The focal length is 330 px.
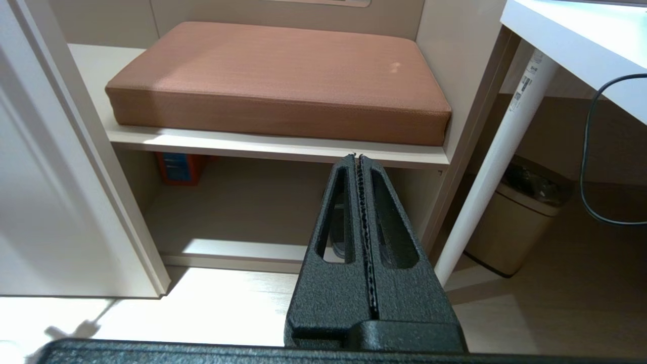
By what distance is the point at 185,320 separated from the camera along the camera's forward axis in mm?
798

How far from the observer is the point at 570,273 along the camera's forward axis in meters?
0.973

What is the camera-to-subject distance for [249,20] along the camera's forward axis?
940mm

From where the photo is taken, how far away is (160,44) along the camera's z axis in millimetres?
774

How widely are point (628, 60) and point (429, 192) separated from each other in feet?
1.583

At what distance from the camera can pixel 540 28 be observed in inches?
15.25

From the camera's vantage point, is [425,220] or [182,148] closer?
[182,148]

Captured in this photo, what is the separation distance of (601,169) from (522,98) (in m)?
1.170

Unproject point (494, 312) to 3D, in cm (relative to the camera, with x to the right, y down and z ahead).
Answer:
(45.3, 34.3, 86.3)

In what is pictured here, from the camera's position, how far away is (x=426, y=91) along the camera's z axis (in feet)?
2.223

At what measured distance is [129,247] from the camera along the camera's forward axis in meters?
0.701

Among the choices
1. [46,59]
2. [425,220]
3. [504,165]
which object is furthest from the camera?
[425,220]

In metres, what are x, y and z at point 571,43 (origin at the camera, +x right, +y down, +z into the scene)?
(0.259, -0.146, 0.339)

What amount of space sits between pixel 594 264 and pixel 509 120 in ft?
2.700

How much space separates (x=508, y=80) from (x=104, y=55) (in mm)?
1018

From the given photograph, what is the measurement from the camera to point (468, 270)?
952 millimetres

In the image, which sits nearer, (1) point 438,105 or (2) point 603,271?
(1) point 438,105

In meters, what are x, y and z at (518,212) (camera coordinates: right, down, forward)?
(0.485, 0.071, 0.809)

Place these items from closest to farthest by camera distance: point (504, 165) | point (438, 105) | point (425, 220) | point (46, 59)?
point (46, 59), point (504, 165), point (438, 105), point (425, 220)

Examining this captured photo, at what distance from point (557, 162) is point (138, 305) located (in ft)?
4.735

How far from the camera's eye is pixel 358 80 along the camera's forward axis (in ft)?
2.279

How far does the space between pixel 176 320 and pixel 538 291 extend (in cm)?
97.8

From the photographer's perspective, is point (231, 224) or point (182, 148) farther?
point (231, 224)
